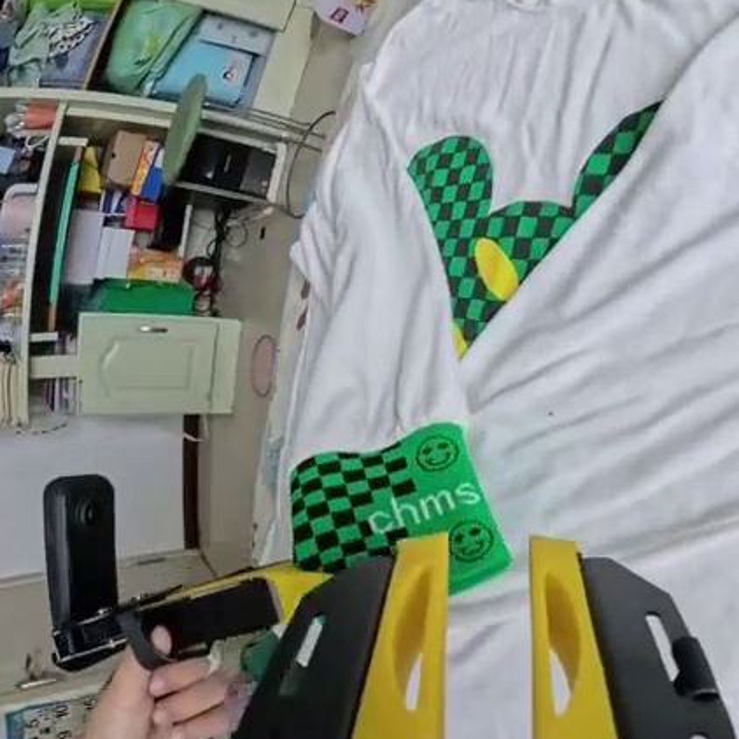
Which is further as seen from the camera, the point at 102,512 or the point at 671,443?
the point at 102,512

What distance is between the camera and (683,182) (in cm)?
18.4

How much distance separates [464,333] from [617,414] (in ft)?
0.374

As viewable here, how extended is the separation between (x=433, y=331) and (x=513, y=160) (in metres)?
0.113

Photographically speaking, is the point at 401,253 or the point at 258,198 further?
the point at 258,198

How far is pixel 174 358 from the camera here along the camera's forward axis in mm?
1852

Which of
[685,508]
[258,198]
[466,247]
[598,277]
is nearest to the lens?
[685,508]

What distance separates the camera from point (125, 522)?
220.9 cm

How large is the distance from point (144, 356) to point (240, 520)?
73.9 cm

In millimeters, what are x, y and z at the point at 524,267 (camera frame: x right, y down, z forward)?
(79, -58, 261)

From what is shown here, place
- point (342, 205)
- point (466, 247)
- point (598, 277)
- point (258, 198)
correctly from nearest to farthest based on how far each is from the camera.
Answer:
point (598, 277) < point (466, 247) < point (342, 205) < point (258, 198)

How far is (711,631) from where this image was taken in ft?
0.469

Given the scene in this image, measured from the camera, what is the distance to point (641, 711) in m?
0.053

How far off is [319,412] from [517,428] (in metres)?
0.222

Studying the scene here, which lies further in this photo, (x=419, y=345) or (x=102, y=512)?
(x=419, y=345)

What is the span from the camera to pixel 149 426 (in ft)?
7.093

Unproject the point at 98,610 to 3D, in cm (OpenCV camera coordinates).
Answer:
(-15.3, 11.3, 23.1)

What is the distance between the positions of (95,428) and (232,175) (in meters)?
1.157

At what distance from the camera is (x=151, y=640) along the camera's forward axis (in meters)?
0.204

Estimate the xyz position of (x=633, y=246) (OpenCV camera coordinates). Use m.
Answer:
(0.110, -0.062, 0.202)

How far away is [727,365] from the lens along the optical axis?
0.527 feet

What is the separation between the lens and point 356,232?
40.2 cm

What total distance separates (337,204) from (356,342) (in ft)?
0.426
